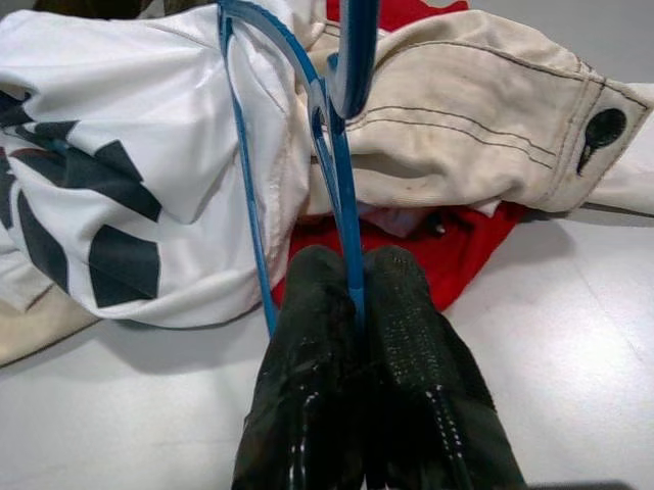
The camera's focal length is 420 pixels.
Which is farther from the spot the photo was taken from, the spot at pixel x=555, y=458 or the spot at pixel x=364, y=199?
The spot at pixel x=364, y=199.
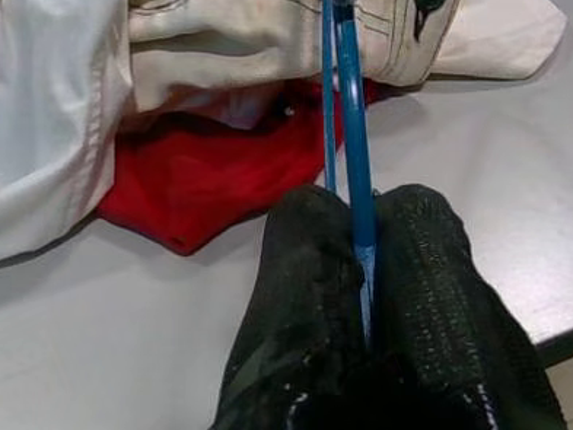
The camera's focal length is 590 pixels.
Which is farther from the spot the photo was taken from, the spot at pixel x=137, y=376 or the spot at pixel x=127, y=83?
The spot at pixel x=127, y=83.
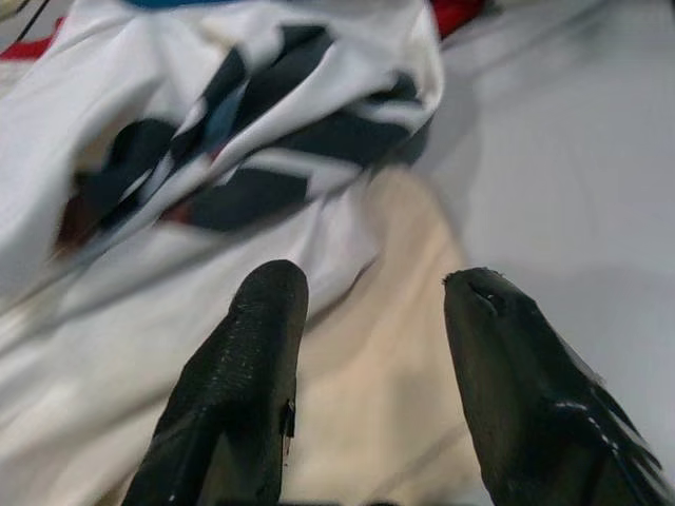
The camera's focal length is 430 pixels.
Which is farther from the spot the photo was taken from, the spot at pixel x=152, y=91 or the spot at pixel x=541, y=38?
The spot at pixel x=541, y=38.
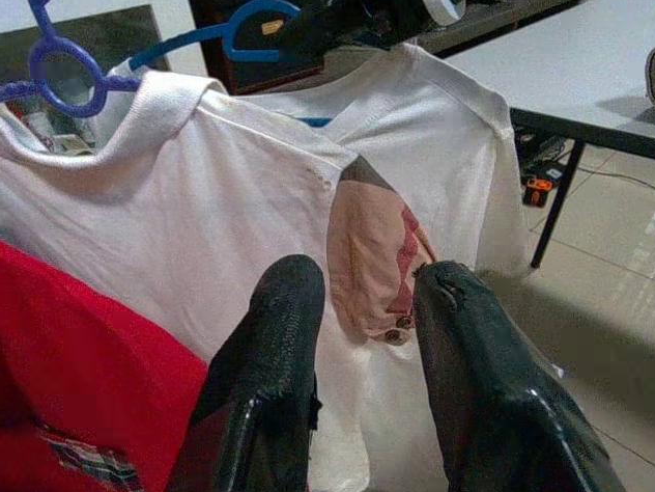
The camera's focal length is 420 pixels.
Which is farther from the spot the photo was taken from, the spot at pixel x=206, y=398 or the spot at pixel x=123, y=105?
The spot at pixel x=123, y=105.
